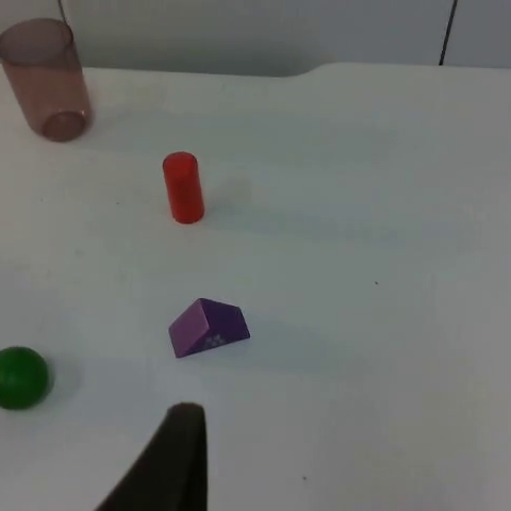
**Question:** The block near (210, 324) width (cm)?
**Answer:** About 4 cm.

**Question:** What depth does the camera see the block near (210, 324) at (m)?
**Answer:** About 0.47 m.

